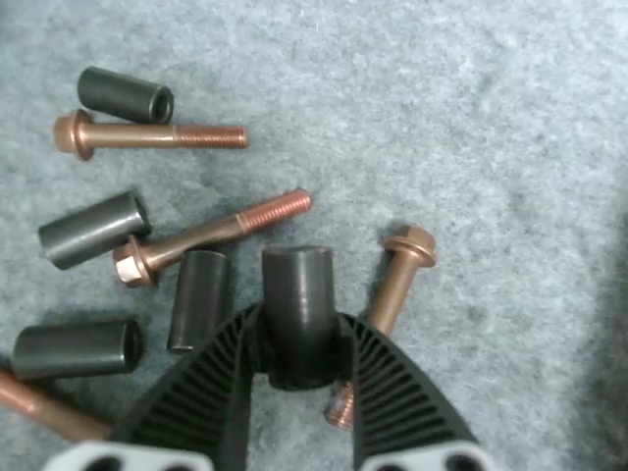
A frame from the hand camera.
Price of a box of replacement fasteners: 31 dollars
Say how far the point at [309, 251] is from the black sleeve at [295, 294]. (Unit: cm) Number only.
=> 1.2
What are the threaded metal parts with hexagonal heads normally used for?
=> They are bolts, normally used to fasten parts together.
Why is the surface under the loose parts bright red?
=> It isn't red; the surface is a mottled grey.
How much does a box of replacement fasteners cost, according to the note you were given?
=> A box of replacement fasteners costs 31 dollars.
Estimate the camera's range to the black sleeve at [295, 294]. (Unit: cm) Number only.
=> 11.6
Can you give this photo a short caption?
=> Gripper holding a dark sleeve among coppery bolts
